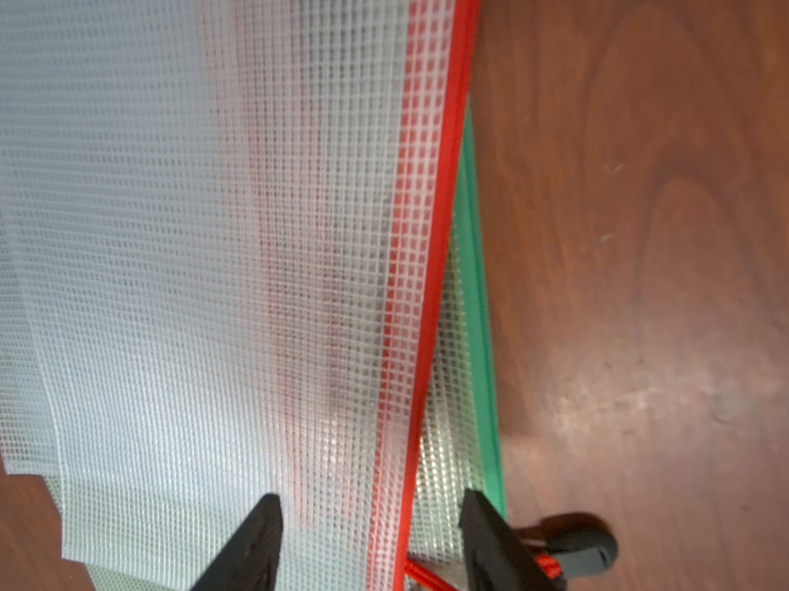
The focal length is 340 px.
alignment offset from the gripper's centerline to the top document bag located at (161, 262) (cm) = 8.1 to the left; 4.5 up
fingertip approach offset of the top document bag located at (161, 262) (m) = 0.057
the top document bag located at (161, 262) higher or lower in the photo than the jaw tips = higher
